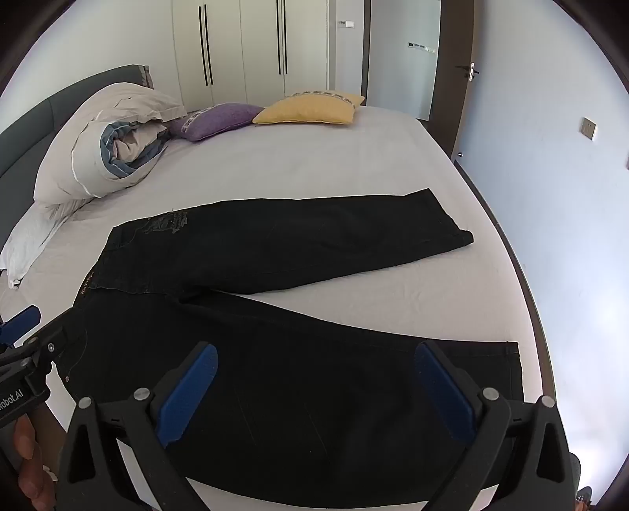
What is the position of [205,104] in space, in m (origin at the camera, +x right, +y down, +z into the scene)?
(-1.071, -1.619, 1.793)

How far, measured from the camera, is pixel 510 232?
1130 mm

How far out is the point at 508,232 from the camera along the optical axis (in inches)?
45.43

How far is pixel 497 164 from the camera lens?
1.208 m

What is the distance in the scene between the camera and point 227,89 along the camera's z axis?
1713 mm

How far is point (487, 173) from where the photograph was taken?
4.350 ft

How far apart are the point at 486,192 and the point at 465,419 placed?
185.5cm

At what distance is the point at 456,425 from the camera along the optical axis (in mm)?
65

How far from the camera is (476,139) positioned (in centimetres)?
139.4

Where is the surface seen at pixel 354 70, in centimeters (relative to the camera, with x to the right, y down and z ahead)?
(40.9, -202.5, 182.0)

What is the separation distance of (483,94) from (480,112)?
17.0cm

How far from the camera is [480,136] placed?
4.390 ft

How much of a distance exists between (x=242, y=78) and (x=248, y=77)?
0.062m

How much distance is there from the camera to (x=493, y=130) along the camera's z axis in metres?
1.167

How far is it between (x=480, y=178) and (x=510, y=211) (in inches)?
17.06

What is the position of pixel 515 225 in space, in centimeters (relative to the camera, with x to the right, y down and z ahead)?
(122.9, -27.0, 109.2)
